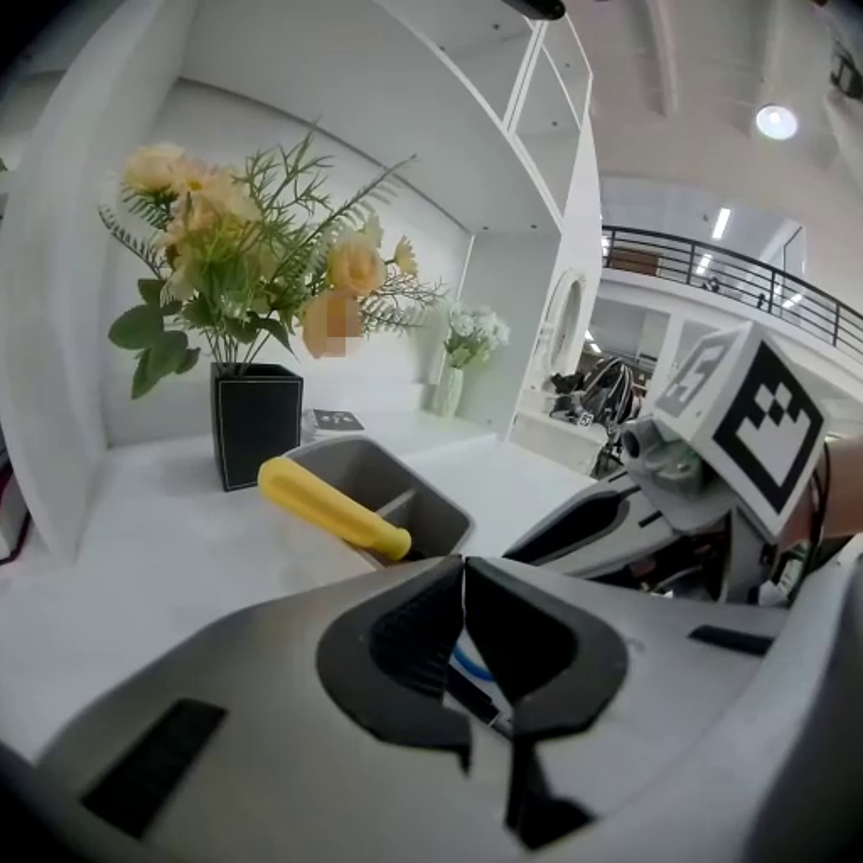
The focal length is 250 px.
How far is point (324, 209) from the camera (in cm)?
30.8
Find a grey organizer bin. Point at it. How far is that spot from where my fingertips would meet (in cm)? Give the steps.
Where the fingertips would meet: pixel (480, 548), depth ≈ 11.0 cm
Grey organizer bin: pixel (422, 501), depth ≈ 20.1 cm
Ahead = object depth - fingertip depth = 20.1 - 11.0 = 9.1 cm
Right of the fingertips ≈ -4.1 cm
Down from the fingertips ≈ 0.3 cm
Straight-line distance = √(ahead² + right² + down²) = √(9.1² + (-4.1)² + 0.3²) = 10.0 cm
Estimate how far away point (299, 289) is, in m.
0.14
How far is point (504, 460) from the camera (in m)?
0.50
